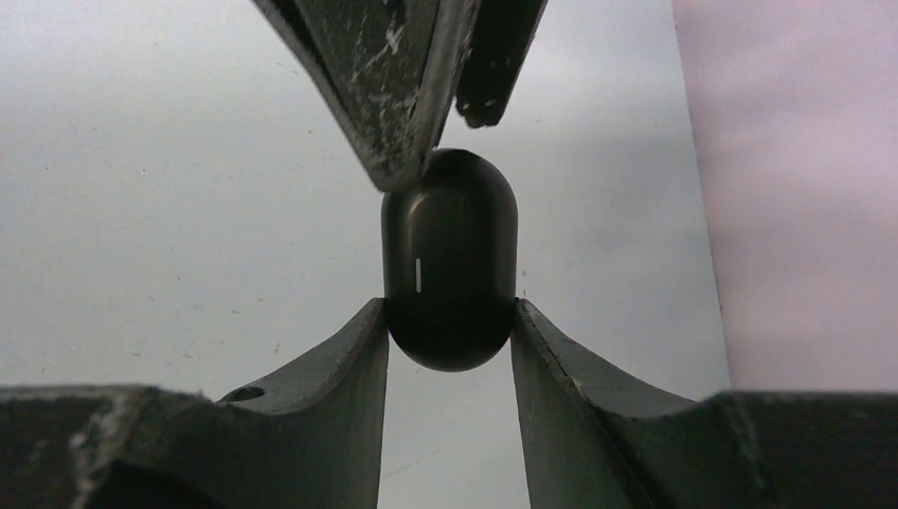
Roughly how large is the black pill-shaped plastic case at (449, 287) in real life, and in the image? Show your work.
Actual size ~ 6.4 cm
Endpoints: (449, 150), (449, 370)
Apparent size = 370 - 150 = 220 px
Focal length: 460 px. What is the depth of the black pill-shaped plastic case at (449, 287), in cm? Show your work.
Distance = focal length * actual size / apparent size = 460 * 6.4 / 220 = 13.4 cm
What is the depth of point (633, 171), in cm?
47.2
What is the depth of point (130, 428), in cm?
3.4
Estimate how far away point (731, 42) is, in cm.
47.0
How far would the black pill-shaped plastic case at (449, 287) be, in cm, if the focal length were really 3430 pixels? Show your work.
Distance = focal length * actual size / apparent size = 3430 * 6.4 / 220 = 99.8 cm
